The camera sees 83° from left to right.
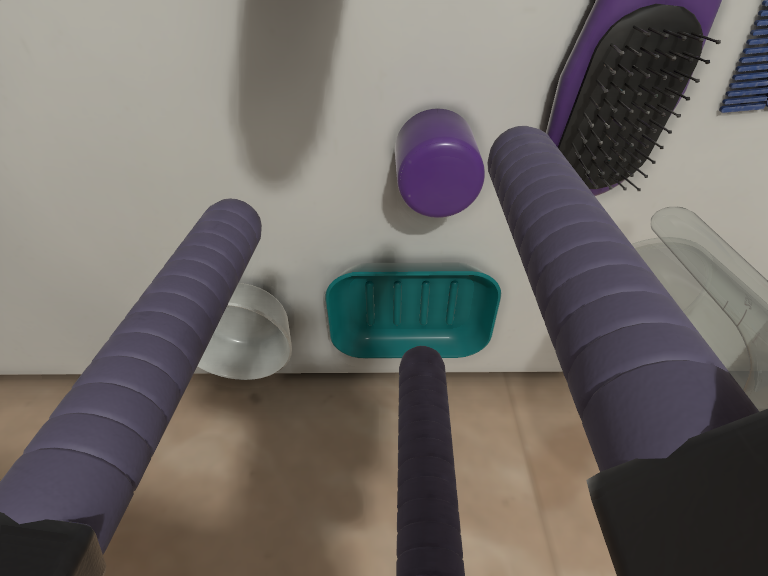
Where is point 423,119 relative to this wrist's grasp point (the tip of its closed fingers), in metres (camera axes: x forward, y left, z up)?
(0.097, -0.019, 0.079)

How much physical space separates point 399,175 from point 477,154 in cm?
4.1

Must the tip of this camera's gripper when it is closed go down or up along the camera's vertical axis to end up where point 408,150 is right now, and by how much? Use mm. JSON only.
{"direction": "up", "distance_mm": 58}

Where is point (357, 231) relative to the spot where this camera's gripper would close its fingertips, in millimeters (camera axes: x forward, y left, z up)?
(159, 20, 27)

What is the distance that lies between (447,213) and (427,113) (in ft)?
0.185

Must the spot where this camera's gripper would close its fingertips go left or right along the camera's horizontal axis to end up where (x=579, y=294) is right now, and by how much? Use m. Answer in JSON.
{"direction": "right", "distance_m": 0.025}

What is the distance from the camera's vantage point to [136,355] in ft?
0.254

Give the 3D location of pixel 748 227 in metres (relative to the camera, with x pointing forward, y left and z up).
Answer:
(0.298, -0.248, 0.041)

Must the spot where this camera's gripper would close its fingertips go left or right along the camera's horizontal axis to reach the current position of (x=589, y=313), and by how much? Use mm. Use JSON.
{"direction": "right", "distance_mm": 24}

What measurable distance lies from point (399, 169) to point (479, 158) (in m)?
0.041

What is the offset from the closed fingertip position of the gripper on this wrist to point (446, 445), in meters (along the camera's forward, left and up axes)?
(-0.011, -0.017, -0.059)

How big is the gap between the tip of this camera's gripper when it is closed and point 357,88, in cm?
13.8

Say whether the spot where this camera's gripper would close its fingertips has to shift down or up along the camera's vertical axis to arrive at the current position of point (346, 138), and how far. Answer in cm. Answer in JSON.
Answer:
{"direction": "up", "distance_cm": 7.6}

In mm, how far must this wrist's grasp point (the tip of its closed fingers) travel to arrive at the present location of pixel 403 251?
171

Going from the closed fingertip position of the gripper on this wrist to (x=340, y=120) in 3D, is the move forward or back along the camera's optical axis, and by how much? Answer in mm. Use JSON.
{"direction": "forward", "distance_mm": 109}

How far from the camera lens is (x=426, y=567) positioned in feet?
0.335

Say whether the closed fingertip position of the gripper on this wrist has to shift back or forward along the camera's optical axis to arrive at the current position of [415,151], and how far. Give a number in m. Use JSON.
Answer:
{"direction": "forward", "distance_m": 0.078}

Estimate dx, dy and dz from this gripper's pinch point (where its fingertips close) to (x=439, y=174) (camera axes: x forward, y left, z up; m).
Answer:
(0.085, -0.027, 0.046)

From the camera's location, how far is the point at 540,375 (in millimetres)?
403

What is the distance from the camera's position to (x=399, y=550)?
0.110 m
